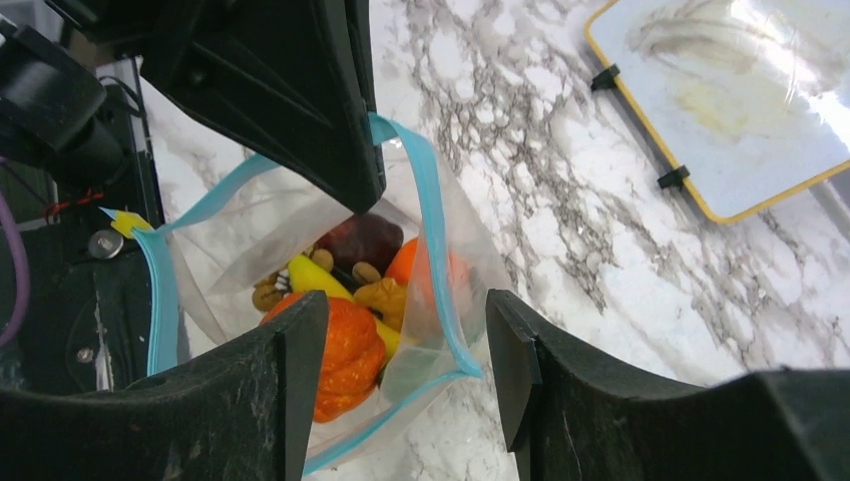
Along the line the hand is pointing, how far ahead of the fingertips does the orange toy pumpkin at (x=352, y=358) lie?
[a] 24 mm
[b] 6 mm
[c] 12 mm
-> [a] 24 mm
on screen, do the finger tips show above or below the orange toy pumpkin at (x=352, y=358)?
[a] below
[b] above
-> [b] above
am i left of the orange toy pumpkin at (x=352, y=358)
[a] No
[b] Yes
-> [a] No
